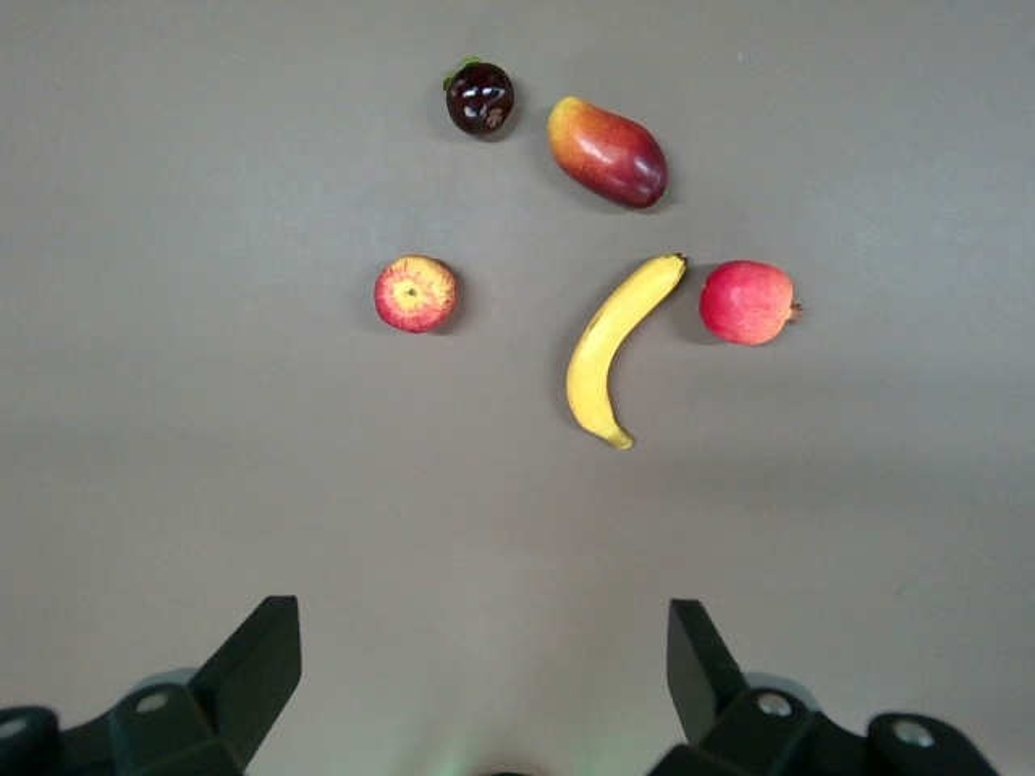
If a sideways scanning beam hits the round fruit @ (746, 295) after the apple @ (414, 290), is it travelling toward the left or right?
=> Right
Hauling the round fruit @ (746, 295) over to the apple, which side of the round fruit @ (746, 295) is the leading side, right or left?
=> Left
